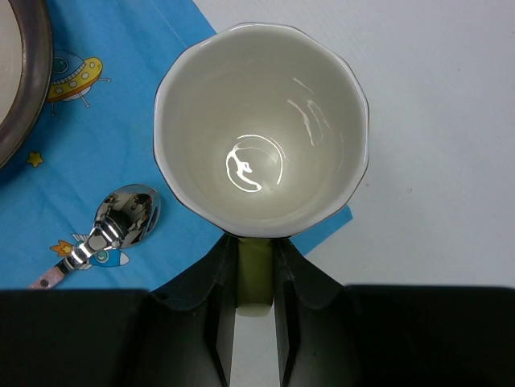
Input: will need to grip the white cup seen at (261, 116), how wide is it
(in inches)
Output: Probably around 3.2 inches.
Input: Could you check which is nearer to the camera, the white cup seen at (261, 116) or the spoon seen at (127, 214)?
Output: the white cup
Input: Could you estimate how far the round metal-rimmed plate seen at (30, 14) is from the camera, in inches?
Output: Looks like 8.4 inches.
